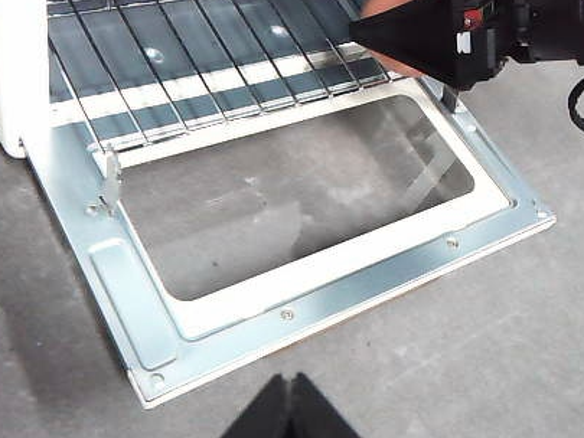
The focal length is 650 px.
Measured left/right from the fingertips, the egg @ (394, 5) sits 6.4 centimetres to the right.
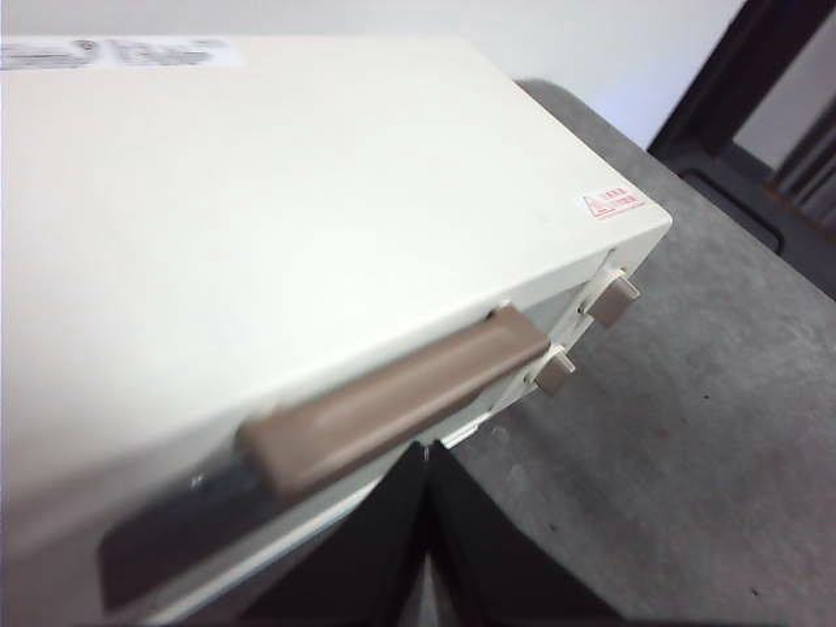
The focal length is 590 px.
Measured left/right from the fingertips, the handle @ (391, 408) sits 1.4 centimetres to the left.
